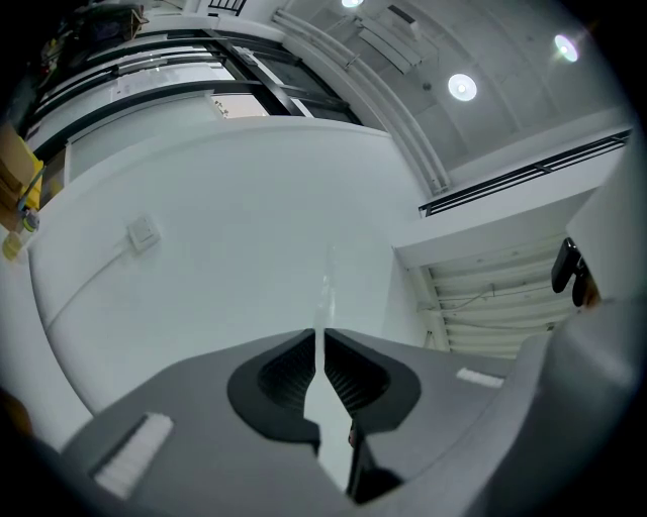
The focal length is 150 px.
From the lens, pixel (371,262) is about 903mm away.
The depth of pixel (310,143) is 826mm.
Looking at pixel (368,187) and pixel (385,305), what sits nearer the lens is pixel (385,305).
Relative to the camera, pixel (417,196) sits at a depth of 1904mm.
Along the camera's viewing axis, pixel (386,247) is 1046mm out.
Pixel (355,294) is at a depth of 766mm.
